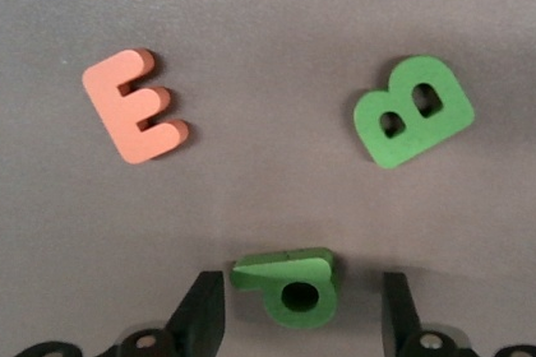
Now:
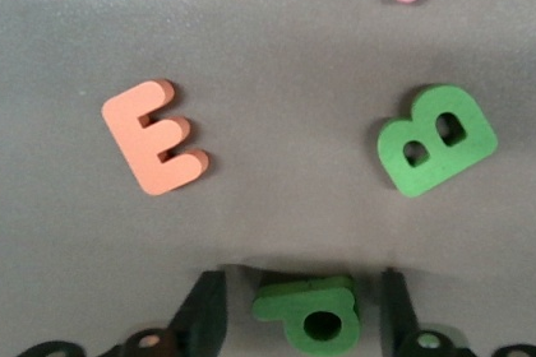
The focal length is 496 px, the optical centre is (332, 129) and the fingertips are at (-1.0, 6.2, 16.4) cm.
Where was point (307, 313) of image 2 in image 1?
[284, 284]
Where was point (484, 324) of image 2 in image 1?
[477, 314]
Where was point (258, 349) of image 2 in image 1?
[244, 330]
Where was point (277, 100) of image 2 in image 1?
[256, 70]
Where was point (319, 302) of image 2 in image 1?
[297, 273]
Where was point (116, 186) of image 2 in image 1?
[98, 155]
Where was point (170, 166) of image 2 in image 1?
[149, 135]
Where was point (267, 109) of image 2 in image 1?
[246, 79]
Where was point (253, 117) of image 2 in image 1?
[232, 88]
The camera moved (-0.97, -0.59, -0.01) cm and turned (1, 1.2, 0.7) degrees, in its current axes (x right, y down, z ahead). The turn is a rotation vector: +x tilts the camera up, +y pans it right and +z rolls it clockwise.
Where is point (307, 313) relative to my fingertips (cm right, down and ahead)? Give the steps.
Match in image 1: (284, 284)
Lens distortion: small
With the camera's turn undone = (284, 284) rotated by (-1, -1.2, -0.7) degrees = (275, 295)
Disparity in x = 275 - 307 = -32 px
Pixels from centre = 275 - 332 = -57 px
Depth = (focal length * move right - pixels from centre * move ahead) / disparity = (496 * (-0.97) - (-57) * (-0.01)) / (-32) = (-481.12 - 0.57) / (-32) = -481.69 / (-32) = 15.1 cm
Right of the camera = (x - centre x) * depth / focal length = (307 - 332) * 15.1 / 496 = -0.8 cm
Down from the camera = (y - centre y) * depth / focal length = (313 - 129) * 15.1 / 496 = 5.6 cm
From the fingertips = (right, down, depth) - fingertips = (-0.8, 5.6, 15.1) - (-1.0, 6.2, 16.4) = (0.2, -0.6, -1.3) cm
Between the fingers? yes
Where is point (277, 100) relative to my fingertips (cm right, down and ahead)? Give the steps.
Match in image 1: (256, 70)
Lens distortion: small
With the camera's turn undone = (256, 70) rotated by (-1, -1.2, -0.7) degrees = (245, 80)
Disparity in x = 245 - 277 = -32 px
Pixels from centre = 245 - 332 = -87 px
Depth = (focal length * move right - pixels from centre * move ahead) / disparity = (496 * (-0.97) - (-87) * (-0.01)) / (-32) = (-481.12 - 0.87) / (-32) = -481.99 / (-32) = 15.1 cm
Right of the camera = (x - centre x) * depth / focal length = (277 - 332) * 15.1 / 496 = -1.7 cm
Down from the camera = (y - centre y) * depth / focal length = (100 - 129) * 15.1 / 496 = -0.9 cm
From the fingertips = (right, down, depth) - fingertips = (-1.7, -0.9, 15.1) - (-1.0, 6.2, 16.4) = (-0.7, -7.1, -1.3) cm
Between the fingers? no
